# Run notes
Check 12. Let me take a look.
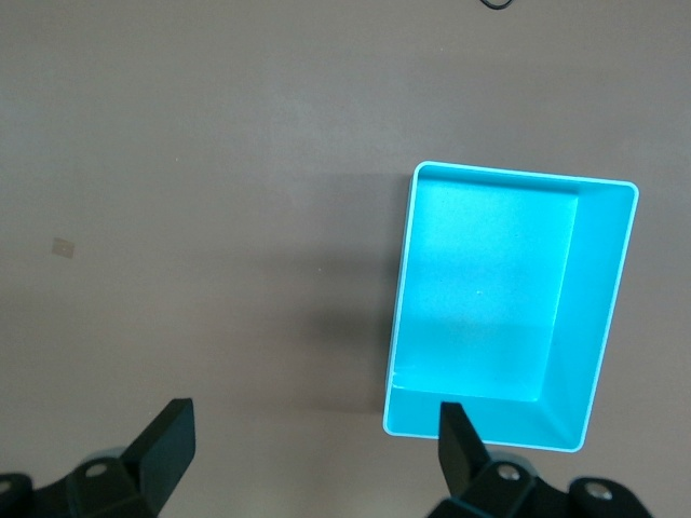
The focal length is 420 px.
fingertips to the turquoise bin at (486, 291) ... 44.2 centimetres
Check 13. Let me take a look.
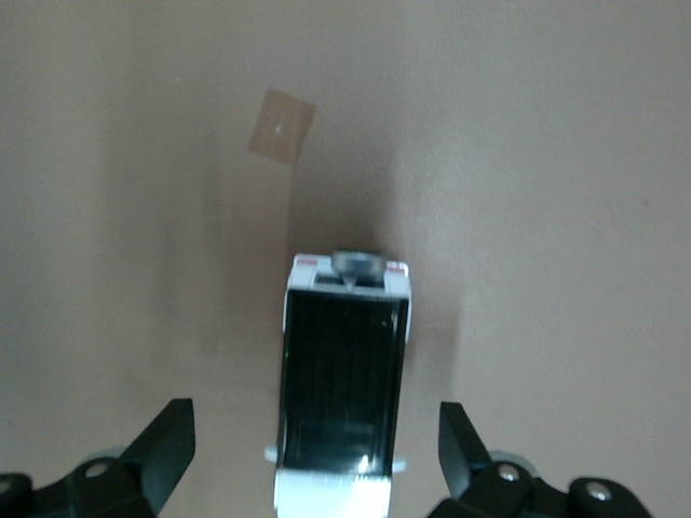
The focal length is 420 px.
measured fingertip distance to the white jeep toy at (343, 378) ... 3.3 centimetres
